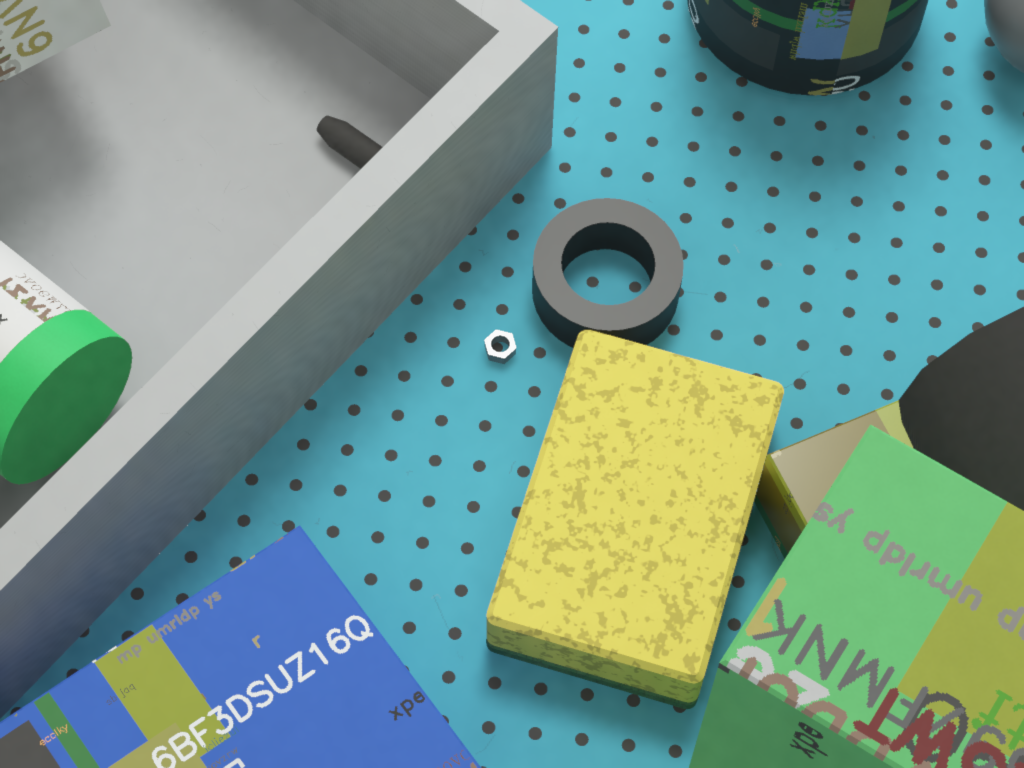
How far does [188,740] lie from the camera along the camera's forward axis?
26.17 inches

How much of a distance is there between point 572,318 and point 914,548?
34.8 cm

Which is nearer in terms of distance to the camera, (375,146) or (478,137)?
(478,137)

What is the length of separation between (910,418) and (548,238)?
240 mm

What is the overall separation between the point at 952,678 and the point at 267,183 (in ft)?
1.450

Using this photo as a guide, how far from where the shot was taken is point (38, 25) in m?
0.754

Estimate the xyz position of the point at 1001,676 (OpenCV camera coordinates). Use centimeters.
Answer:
(8.9, 5.3, 41.9)

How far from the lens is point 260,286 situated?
70.9 cm

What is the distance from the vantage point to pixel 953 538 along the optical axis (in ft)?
1.412

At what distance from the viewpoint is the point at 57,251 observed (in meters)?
0.796

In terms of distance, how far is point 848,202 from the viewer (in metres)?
0.812

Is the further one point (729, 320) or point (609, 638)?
point (729, 320)

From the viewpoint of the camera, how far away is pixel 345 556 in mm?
751

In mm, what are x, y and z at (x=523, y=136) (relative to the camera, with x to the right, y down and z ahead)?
(4, -85, 790)

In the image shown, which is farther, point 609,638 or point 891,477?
point 609,638

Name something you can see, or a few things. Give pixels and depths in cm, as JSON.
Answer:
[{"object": "sponge", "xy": [634, 519], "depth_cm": 72.7}, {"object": "nut", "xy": [500, 338], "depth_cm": 78.4}]

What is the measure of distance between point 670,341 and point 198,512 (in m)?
0.170

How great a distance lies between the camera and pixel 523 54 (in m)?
0.748
